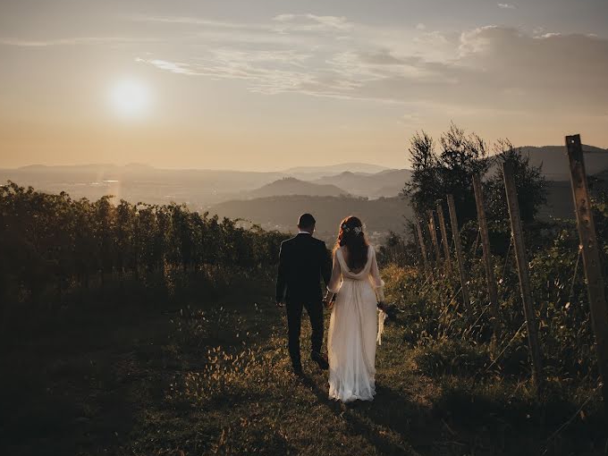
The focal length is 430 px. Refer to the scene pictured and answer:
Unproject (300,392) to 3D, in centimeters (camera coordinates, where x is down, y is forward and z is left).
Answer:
(237, 619, 4)

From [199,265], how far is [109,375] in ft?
36.0

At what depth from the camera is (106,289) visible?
1202cm

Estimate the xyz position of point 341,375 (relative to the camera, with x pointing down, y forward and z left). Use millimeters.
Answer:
(2056, 5980, -525)

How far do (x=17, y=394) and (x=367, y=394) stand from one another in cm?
477

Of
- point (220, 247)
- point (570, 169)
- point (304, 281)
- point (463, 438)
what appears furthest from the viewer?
point (220, 247)

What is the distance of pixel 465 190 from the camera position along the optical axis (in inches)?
1109

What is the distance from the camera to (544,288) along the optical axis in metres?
6.56

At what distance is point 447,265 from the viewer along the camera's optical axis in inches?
392

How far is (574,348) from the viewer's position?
5655 millimetres

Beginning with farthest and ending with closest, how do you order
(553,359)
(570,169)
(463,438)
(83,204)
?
(83,204)
(553,359)
(463,438)
(570,169)

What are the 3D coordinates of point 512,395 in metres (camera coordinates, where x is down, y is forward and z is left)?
(1.92, 4.82, -2.39)

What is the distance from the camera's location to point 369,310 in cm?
614

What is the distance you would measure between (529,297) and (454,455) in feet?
7.41

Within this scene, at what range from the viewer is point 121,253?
555 inches

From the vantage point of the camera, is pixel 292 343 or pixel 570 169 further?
pixel 292 343

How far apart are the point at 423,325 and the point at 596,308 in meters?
4.97

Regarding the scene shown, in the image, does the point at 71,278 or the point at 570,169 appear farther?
the point at 71,278

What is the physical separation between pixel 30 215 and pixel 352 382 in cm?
941

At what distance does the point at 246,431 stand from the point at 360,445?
1.31 m

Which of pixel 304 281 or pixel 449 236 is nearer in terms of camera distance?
pixel 304 281

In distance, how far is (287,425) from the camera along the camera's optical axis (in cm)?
517

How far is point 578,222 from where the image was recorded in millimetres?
3681
